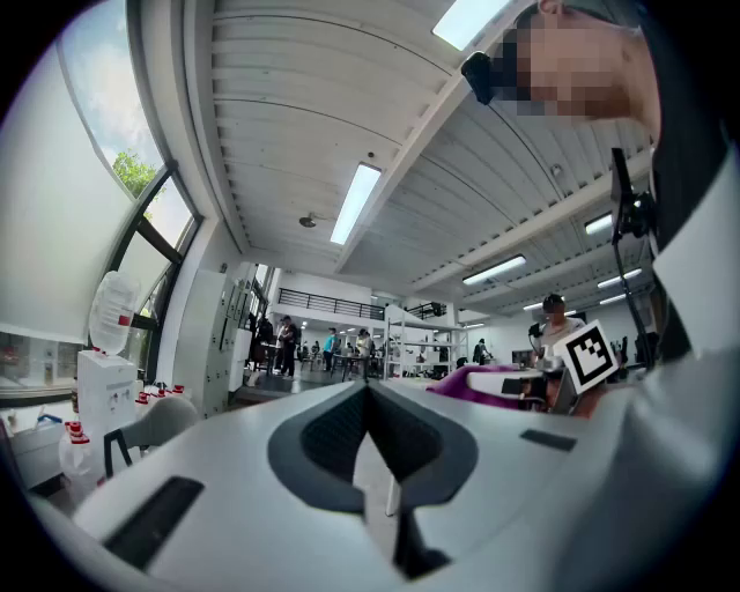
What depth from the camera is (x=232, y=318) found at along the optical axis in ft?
6.76

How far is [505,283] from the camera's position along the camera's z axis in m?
3.46

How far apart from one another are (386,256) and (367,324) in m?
2.05

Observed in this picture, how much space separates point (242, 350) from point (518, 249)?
15.657ft

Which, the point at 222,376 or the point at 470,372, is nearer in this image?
the point at 470,372

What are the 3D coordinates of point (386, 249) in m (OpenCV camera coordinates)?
(0.317, -0.830, 2.886)

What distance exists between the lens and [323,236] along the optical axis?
2.66m

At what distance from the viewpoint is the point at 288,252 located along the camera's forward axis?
3.20 m

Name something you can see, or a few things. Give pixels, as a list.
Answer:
- chair (161, 420)

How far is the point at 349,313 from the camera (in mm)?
4472

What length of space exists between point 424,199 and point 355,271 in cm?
209.4

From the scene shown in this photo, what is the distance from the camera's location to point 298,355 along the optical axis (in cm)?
401.3

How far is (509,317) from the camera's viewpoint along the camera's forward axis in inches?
160.47

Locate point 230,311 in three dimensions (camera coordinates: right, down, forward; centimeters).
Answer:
(-181.9, 17.9, 197.1)

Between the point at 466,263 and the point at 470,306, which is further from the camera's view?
the point at 470,306

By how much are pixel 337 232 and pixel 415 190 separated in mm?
1036

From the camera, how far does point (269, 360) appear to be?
340.1cm
